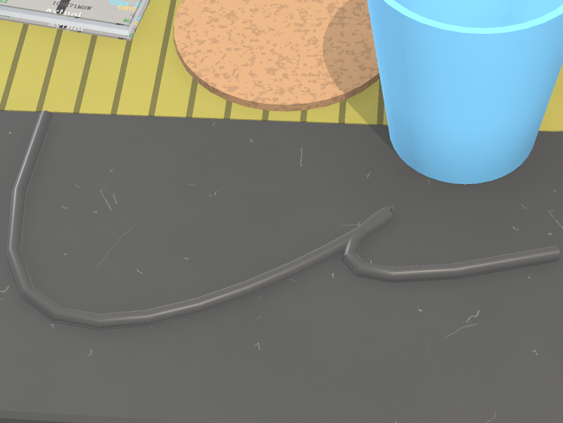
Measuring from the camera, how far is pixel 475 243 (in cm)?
58.1

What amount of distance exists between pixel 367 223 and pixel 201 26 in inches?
5.31

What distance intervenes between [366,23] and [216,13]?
67mm

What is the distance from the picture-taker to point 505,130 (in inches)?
22.56

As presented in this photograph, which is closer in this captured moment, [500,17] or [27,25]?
[500,17]

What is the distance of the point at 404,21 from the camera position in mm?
532

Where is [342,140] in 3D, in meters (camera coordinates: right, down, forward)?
(0.025, -0.029, 0.618)

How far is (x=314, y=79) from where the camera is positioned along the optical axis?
2.087ft

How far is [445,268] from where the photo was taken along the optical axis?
1.857 ft

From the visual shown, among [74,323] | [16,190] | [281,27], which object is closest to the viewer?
[74,323]

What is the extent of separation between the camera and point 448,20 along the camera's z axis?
615 mm

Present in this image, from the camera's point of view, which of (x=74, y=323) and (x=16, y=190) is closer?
(x=74, y=323)

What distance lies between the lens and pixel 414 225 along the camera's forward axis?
58.8cm

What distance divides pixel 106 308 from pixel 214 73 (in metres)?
0.127

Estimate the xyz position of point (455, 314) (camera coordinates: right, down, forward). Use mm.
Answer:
(65, 38, 559)

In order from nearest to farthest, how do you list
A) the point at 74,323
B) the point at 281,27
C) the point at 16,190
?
the point at 74,323 < the point at 16,190 < the point at 281,27

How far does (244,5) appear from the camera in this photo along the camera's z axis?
2.191 feet

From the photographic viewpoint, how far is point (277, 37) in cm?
65.4

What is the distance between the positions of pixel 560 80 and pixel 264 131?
128 mm

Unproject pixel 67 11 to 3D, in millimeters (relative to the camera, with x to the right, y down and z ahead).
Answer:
(-94, -88, 661)

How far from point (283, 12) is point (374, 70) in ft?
0.179

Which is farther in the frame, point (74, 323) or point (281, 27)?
point (281, 27)

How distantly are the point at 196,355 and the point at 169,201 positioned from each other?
7.6cm
